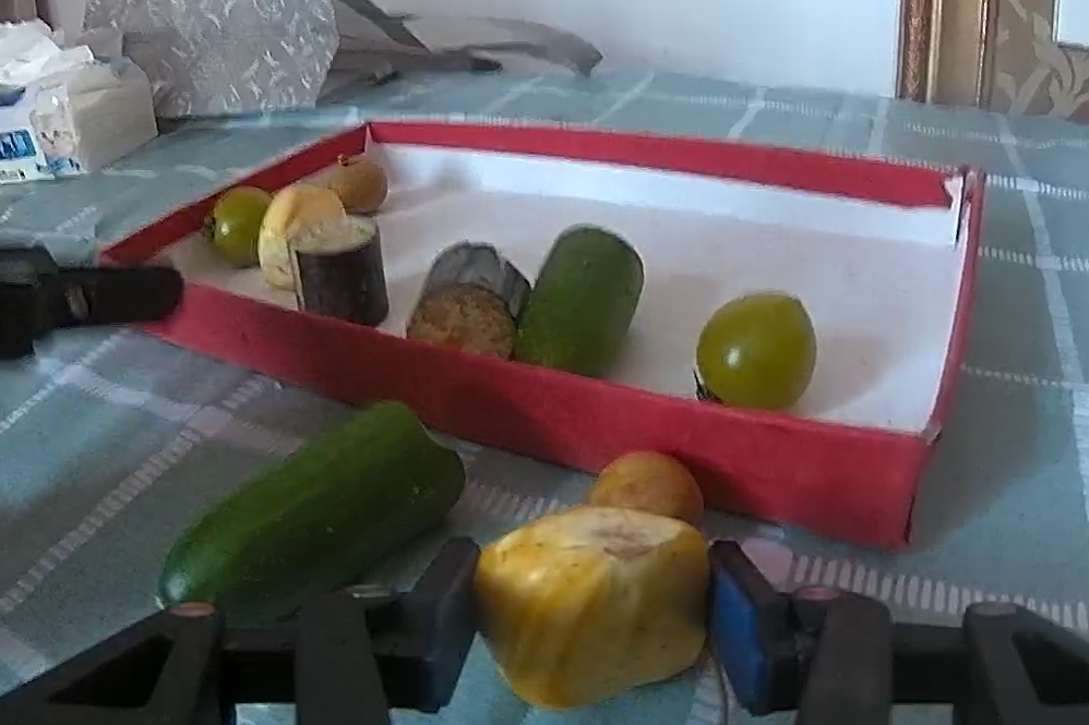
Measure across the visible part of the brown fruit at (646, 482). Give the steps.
True span ≈ 2.4 cm
Edge pixels: (600, 474), (700, 493)
Span in pixels = sqrt((700 - 600)^2 + (493 - 474)^2) = 102 px
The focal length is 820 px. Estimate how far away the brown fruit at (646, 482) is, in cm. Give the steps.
Distance from the camera = focal length * true span / span in pixels = 820 * 2.4 / 102 = 19.3 cm
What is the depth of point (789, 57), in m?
0.737
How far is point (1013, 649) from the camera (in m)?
0.074
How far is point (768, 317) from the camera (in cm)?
22.1
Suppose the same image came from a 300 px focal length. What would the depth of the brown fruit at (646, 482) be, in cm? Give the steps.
Distance from the camera = focal length * true span / span in pixels = 300 * 2.4 / 102 = 7.1 cm
